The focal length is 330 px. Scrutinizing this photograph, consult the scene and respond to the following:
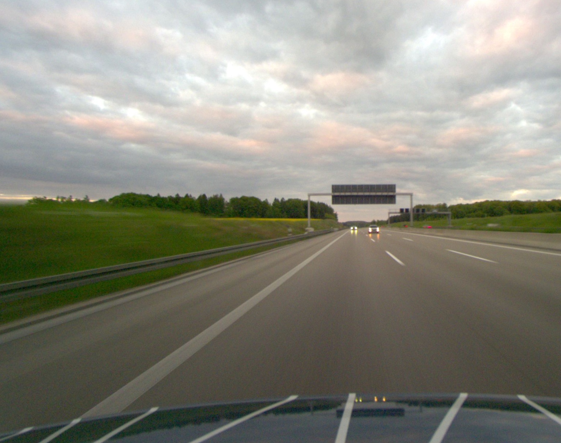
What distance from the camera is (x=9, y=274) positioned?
9.81 meters

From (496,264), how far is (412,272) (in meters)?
3.91

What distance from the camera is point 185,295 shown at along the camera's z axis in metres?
9.15

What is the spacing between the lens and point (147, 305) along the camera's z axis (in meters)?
8.22

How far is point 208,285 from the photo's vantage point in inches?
411

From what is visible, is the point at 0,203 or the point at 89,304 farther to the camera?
the point at 0,203

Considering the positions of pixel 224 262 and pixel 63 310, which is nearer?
pixel 63 310

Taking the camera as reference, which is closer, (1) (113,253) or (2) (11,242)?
(2) (11,242)

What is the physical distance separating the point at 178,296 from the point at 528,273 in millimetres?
10226

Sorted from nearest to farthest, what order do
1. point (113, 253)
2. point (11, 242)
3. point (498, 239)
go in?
point (11, 242) → point (113, 253) → point (498, 239)

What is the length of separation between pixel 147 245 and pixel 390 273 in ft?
33.2

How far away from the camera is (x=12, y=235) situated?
11581 mm

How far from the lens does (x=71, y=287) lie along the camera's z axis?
7.54m

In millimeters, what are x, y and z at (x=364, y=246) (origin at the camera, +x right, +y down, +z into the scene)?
(6315, 1869, 23514)

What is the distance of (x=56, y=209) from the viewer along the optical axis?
51.5 feet

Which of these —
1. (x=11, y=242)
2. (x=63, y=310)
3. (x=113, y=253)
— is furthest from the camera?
(x=113, y=253)

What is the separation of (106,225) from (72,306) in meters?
8.16

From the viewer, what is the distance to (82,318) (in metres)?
7.54

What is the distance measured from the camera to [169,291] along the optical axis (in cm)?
995

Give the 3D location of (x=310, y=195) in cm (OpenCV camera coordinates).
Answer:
(671, -522, 6657)

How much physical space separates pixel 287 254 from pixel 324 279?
946cm

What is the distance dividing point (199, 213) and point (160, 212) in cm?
297

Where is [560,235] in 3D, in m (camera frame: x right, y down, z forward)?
(15.80, 0.76, 15.62)
